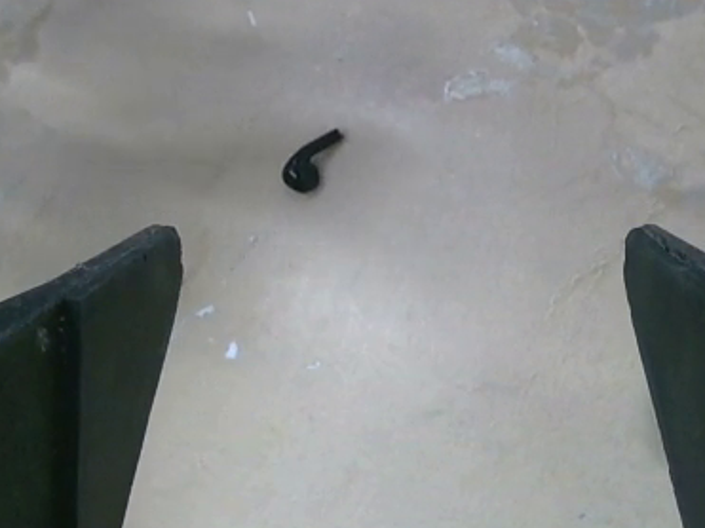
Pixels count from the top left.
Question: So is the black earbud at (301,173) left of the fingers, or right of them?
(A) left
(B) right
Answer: (A)

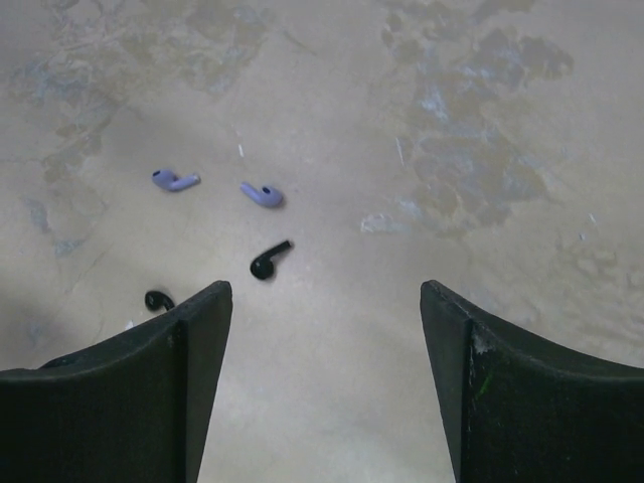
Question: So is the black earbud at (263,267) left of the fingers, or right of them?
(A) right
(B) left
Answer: (B)

